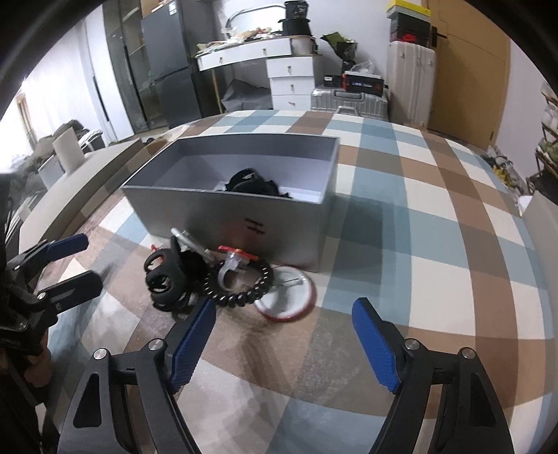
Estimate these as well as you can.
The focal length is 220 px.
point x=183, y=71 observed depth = 1237 millimeters.
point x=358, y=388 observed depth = 99 millimeters.
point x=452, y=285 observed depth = 132 millimeters.
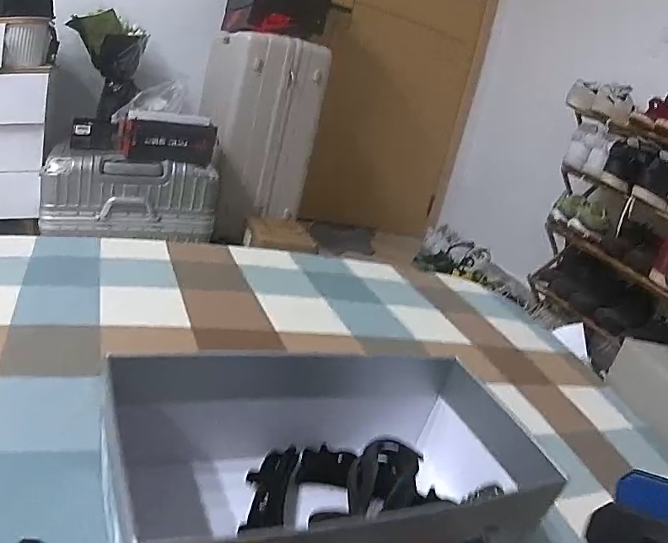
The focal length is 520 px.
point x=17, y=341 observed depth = 277 millimeters.
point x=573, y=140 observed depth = 1519 millimeters.
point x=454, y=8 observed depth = 2104 millimeters.
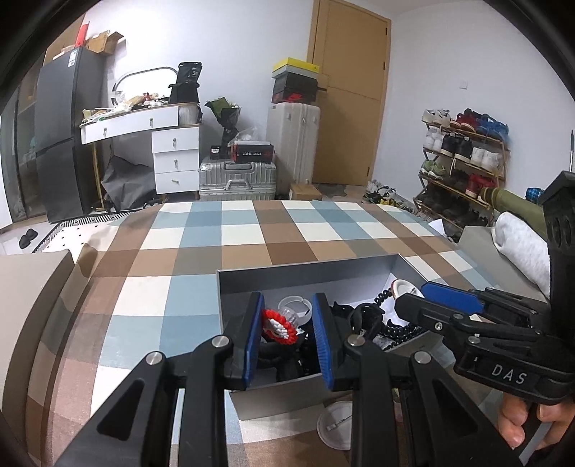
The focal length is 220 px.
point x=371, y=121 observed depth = 1900 millimeters.
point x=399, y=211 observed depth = 524 millimeters.
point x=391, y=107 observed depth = 1735 millimeters.
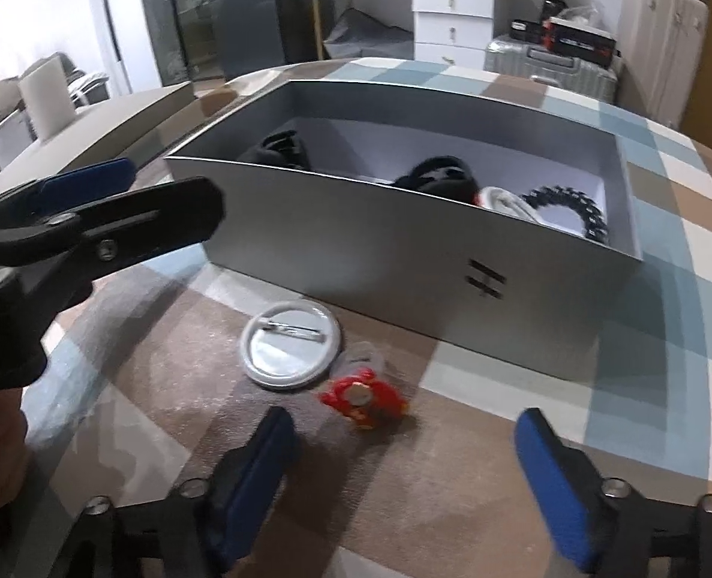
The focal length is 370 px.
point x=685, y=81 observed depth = 769 millimeters.
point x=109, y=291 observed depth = 183 millimeters.
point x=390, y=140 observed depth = 190 millimeters.
